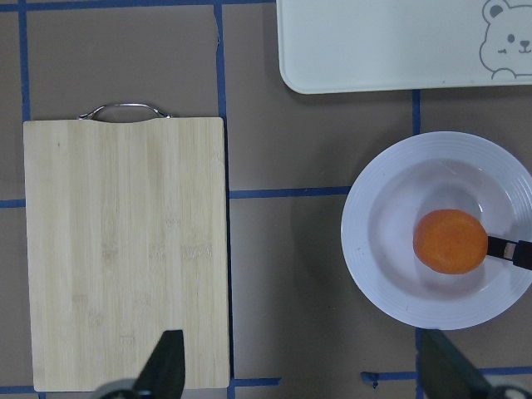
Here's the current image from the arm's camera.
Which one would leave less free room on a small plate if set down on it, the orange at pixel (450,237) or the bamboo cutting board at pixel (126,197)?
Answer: the bamboo cutting board
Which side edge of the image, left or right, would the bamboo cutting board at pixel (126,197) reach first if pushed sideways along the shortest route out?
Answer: left
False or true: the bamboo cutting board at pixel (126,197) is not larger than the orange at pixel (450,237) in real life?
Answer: false
